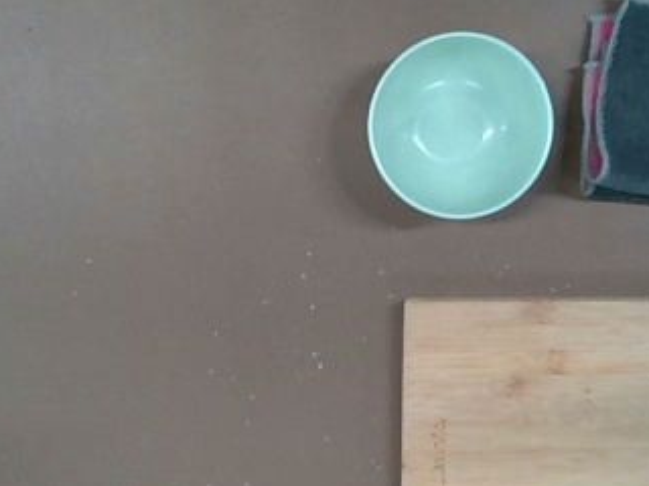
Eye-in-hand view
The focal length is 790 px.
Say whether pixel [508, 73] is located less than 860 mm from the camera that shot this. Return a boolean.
true
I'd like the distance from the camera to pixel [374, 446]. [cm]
59.0 cm
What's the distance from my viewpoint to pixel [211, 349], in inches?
23.1 in
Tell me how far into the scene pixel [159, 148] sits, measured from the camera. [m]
0.571 m
